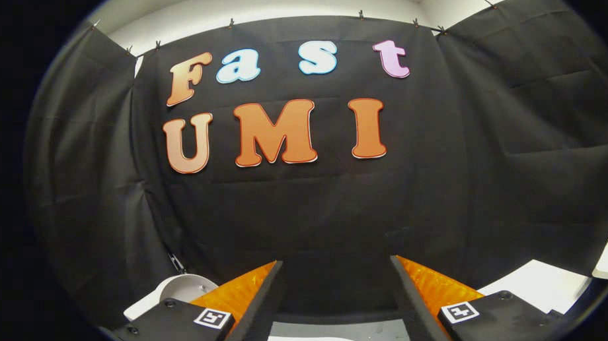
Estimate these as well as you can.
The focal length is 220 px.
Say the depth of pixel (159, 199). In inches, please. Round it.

The camera is 42in from pixel (159, 199).

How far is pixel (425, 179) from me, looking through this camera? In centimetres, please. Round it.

Depth: 98cm.

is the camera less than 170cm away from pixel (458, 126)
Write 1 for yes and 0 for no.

1

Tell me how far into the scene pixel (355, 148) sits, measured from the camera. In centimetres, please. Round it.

Approximately 100cm.

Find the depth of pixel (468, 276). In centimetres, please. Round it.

Looks like 86cm.

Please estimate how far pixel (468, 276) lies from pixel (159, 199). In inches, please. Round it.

That's roughly 75in.

